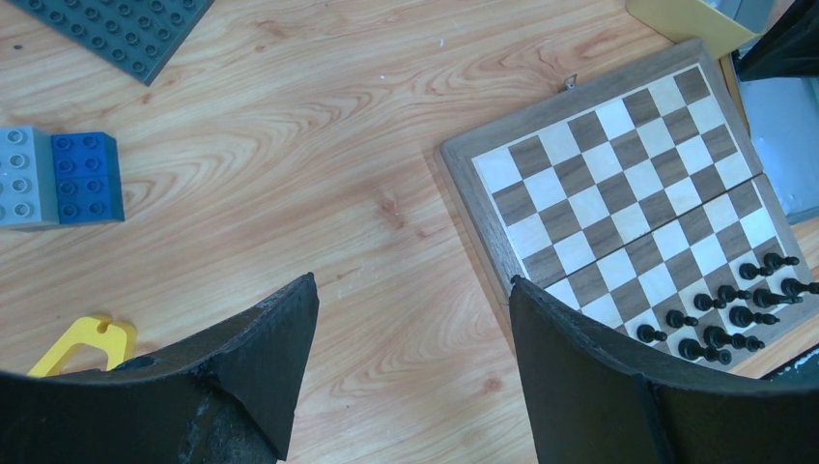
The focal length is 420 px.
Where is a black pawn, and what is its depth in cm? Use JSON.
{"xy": [678, 319], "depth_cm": 36.2}
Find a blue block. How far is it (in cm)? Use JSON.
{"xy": [89, 195], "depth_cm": 29.1}
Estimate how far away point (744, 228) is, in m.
0.385
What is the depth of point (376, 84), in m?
0.358
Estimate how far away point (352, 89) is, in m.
0.354
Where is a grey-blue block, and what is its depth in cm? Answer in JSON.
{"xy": [131, 31], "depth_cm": 31.5}
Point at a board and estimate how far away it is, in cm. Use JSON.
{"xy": [621, 208], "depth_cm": 36.4}
